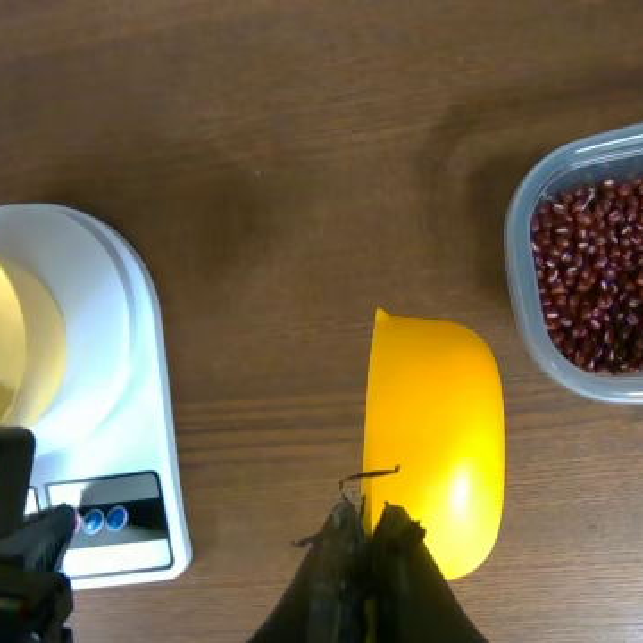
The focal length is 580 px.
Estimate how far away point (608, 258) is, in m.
0.28
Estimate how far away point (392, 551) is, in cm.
7.5
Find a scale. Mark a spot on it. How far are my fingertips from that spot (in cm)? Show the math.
Where the fingertips would meet: pixel (374, 533), depth ~ 9.5 cm
Scale: pixel (104, 470), depth ~ 32.1 cm
Forward = object depth - fingertip depth = 32.1 - 9.5 = 22.6 cm
Right of the fingertips ~ -15.1 cm
Down from the fingertips ~ 4.9 cm
Total distance = sqrt(forward**2 + right**2 + down**2) = sqrt(22.6**2 + (-15.1)**2 + 4.9**2) = 27.6 cm
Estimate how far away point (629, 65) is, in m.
0.33
